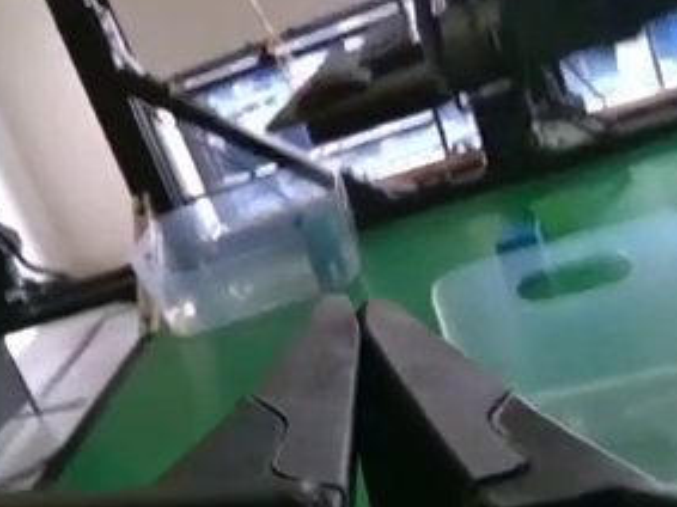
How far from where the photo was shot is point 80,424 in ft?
1.971

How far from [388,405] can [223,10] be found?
3.285 meters

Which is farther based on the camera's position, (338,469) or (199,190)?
(199,190)

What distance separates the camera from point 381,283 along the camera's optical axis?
648mm

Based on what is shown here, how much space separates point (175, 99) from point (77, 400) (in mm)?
2310

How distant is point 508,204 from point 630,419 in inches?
13.35

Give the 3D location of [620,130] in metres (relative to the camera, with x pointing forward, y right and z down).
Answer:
(0.722, 0.256, -0.113)

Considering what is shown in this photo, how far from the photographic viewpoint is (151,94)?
75.6 cm

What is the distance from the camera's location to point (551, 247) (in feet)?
1.341

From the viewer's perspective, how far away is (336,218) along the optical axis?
0.653 metres

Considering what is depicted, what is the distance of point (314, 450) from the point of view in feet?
0.216

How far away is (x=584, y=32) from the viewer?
0.332m

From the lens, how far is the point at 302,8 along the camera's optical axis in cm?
315.3

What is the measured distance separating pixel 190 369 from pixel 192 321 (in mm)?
68

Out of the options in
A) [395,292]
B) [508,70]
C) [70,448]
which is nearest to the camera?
[508,70]

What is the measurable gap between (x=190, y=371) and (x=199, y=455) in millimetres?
568

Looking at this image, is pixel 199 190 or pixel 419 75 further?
pixel 419 75

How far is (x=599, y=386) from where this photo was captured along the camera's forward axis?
420 millimetres

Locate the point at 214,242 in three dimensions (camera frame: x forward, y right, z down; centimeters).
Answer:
(72.8, -11.7, -1.1)

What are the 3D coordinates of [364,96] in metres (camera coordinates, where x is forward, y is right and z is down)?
(1.129, 0.037, -0.228)

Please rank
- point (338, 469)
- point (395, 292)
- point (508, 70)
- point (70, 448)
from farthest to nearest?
point (395, 292) → point (70, 448) → point (508, 70) → point (338, 469)

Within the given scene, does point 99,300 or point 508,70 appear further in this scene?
point 99,300
